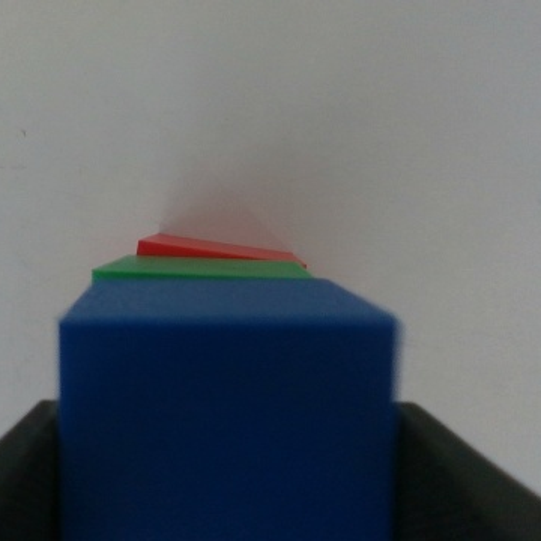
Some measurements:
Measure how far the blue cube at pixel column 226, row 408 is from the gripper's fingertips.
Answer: 0.9in
